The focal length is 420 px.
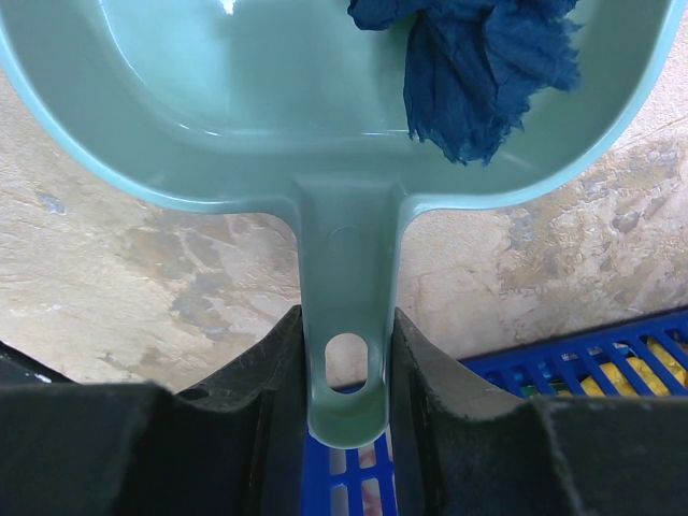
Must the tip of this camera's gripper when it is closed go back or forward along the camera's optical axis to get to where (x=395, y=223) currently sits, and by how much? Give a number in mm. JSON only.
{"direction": "back", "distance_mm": 44}

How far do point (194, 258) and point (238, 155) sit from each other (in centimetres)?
6.4

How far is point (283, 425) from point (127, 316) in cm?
13.6

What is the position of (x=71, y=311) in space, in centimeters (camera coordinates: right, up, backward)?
(-11.8, -2.0, -17.6)

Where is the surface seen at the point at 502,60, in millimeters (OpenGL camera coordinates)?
(34, 46, -94)

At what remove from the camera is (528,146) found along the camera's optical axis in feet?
0.364

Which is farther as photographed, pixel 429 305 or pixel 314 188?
pixel 429 305

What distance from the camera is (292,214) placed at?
10.3 cm

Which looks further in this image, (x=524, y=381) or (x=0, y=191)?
(x=524, y=381)

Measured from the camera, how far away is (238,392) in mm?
75

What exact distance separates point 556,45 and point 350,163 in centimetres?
5.5

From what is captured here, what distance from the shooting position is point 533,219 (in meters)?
0.182

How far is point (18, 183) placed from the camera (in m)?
0.134

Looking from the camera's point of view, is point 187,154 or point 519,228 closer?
point 187,154

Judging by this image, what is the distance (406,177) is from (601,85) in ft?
0.166

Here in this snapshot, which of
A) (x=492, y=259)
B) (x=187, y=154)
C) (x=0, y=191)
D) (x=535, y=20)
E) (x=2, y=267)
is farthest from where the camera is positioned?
(x=492, y=259)

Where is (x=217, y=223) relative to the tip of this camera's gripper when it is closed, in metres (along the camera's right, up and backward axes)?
(-0.049, 0.033, -0.008)

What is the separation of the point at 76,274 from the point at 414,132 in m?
0.138

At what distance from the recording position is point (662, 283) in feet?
0.762

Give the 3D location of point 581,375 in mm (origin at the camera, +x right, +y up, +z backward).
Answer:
(126, -61, -231)

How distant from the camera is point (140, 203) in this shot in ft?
0.479

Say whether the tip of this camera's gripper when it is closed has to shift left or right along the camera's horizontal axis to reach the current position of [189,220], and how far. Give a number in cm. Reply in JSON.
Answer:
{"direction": "left", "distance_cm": 5.8}

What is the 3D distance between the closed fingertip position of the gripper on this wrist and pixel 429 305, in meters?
0.075

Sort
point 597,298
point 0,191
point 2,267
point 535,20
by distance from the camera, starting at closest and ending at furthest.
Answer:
point 535,20 < point 0,191 < point 2,267 < point 597,298

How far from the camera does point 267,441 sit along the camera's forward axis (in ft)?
0.209

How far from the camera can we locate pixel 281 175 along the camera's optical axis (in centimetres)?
10.9
